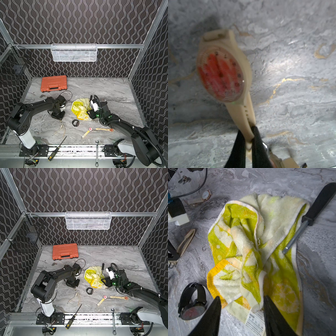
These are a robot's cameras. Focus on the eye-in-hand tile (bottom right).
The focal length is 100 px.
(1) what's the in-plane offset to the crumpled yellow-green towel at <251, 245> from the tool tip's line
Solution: right by 13 mm, up by 15 mm
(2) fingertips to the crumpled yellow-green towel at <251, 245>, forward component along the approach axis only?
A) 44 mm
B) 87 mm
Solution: B
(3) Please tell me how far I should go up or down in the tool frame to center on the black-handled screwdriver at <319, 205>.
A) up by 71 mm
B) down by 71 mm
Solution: A
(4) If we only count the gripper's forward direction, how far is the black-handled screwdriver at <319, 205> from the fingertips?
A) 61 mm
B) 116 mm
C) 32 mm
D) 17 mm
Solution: B
